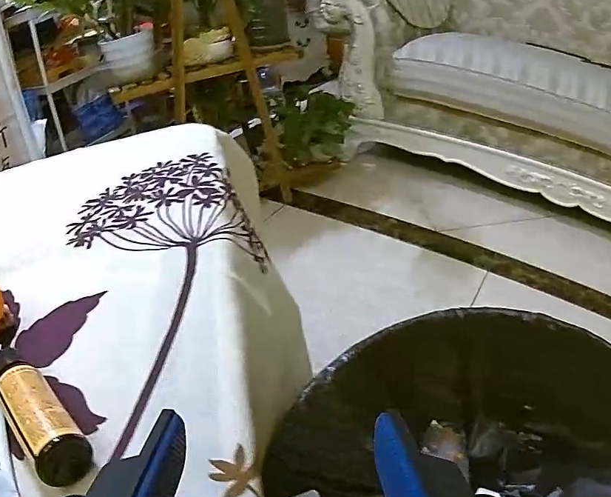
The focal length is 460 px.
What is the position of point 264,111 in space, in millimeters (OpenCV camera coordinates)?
(-117, -409, 1314)

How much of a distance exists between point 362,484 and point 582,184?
1361mm

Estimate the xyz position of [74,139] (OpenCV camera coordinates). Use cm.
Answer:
(-73.8, -37.3, 131.9)

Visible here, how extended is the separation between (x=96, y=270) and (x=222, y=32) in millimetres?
1112

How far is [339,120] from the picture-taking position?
1.437 metres

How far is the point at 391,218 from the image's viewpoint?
139.9 centimetres

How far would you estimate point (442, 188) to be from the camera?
4.999 feet

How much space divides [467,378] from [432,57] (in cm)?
127.5

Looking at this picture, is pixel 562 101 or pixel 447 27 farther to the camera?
pixel 447 27

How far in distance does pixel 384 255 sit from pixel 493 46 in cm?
81.6

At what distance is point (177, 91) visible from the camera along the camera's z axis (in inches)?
45.35

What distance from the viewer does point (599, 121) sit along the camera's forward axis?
1093 millimetres

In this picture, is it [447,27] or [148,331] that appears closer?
[148,331]

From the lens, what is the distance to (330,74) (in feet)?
8.815

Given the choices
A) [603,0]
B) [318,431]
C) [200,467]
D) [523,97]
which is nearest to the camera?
[200,467]

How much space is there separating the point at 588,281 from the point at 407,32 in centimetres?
100.0

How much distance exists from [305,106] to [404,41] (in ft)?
1.386

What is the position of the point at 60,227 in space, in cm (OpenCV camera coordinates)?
(-16.7, -1.8, 28.1)

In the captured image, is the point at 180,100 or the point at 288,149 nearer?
the point at 180,100

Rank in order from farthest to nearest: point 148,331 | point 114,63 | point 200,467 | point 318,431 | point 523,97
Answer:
1. point 523,97
2. point 114,63
3. point 318,431
4. point 148,331
5. point 200,467

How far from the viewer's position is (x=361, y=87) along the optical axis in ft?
5.021

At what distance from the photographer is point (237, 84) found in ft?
4.307

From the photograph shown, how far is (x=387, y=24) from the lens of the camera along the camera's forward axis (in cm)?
138.6
